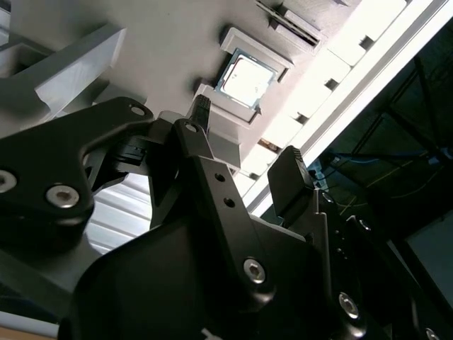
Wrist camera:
For my lab report, what is the width of the cpu?
3.6 cm
Can you tell how far the cpu is from the camera?
22.1 cm
